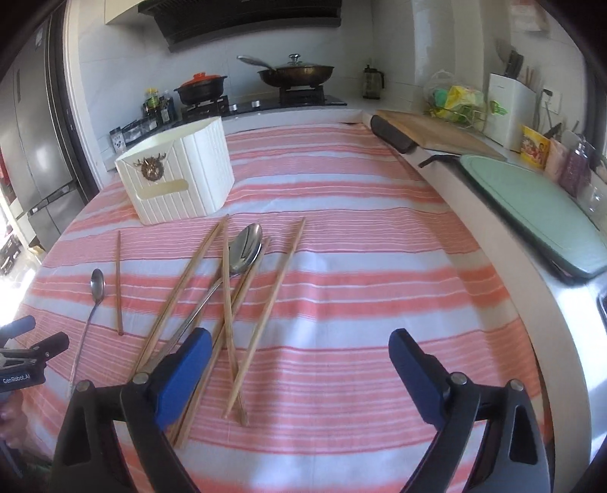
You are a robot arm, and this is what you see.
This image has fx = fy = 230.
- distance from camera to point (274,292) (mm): 209
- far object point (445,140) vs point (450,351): point (445,140)
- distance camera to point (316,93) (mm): 751
